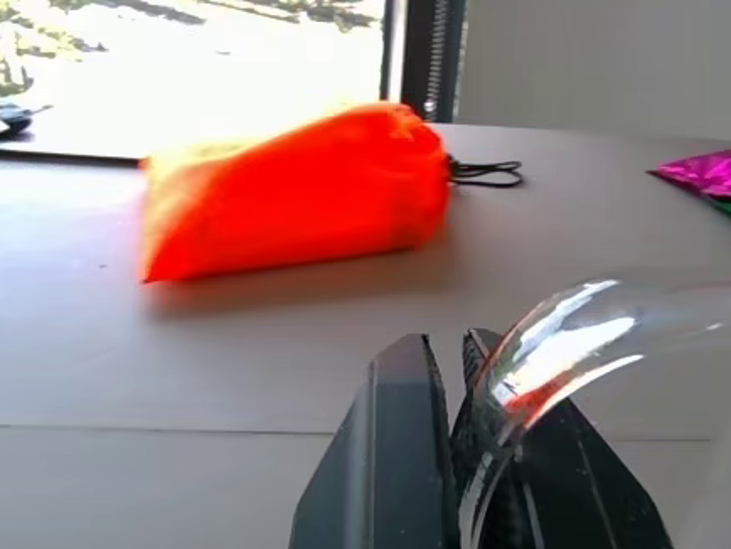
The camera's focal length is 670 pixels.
Prompt: Given pixel x=27, y=265 and pixel x=10, y=335, return the one closer to the camera.
Response: pixel x=10, y=335

Prompt: Estimate how far pixel x=31, y=325 lies from pixel x=241, y=463 in the physical scene.
Response: 5.2 inches

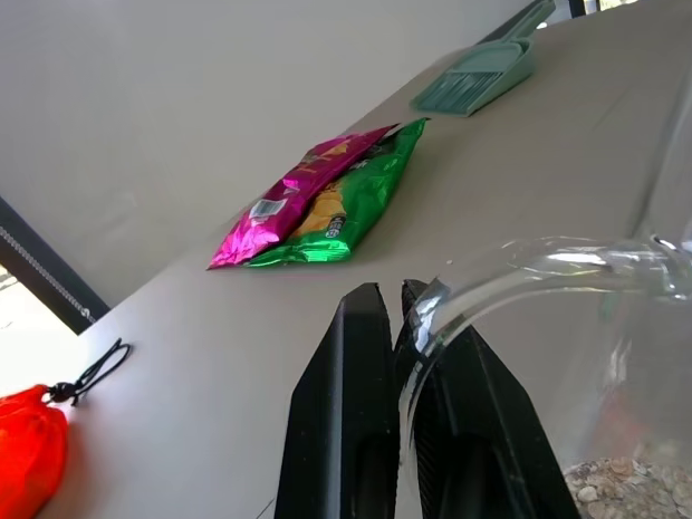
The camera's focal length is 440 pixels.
Prompt: Given pixel x=598, y=114 and pixel x=530, y=415, return the one closer to the camera.
Response: pixel x=530, y=415

Prompt: Estimate how far pixel x=105, y=294 lies from pixel x=307, y=207 in the physical scene.
Response: 16.7 inches

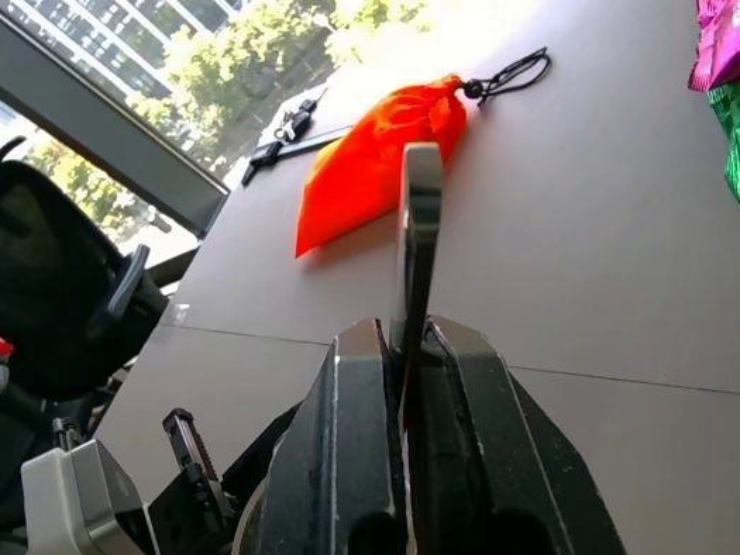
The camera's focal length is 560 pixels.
Prompt: Given pixel x=217, y=364 and pixel x=337, y=100, return the one closer to the camera.
Response: pixel x=217, y=364

Prompt: Estimate how far pixel x=377, y=386 lies from pixel x=155, y=203 in the physical scene.
Response: 45.1 inches

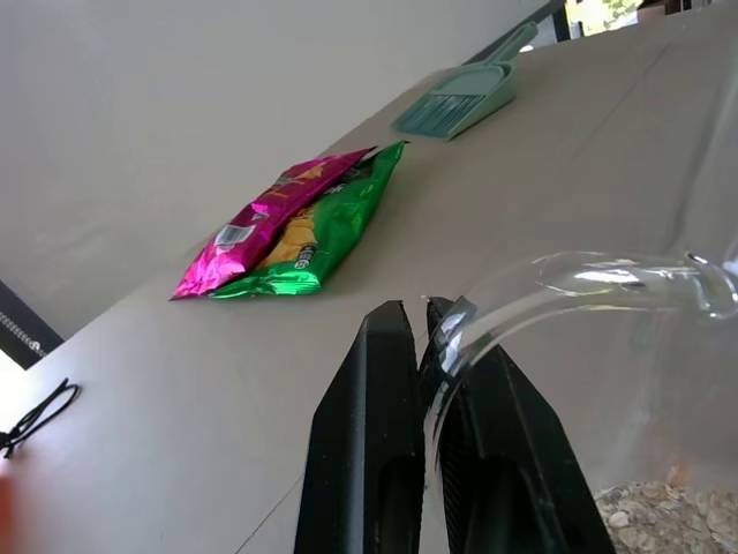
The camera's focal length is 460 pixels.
Prompt: Given pixel x=96, y=390 and pixel x=135, y=486, return the one closer to the camera.
Response: pixel x=135, y=486

Prompt: Estimate how far pixel x=96, y=390 lies from pixel x=306, y=197 in the physical scene.
Response: 9.3 inches

